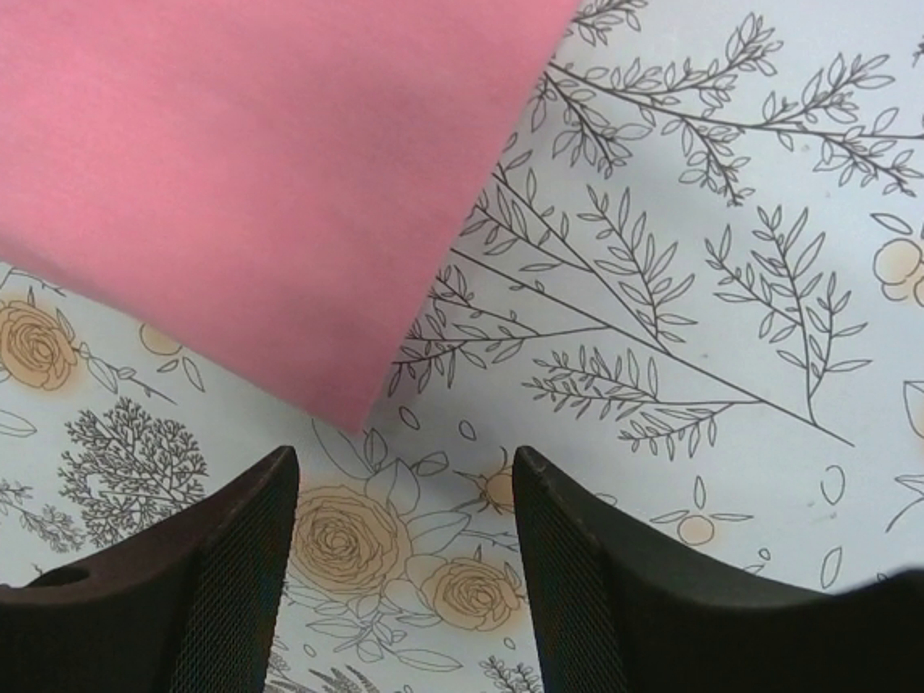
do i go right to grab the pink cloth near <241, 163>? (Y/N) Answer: N
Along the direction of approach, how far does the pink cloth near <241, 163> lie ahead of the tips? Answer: around 4.7 cm
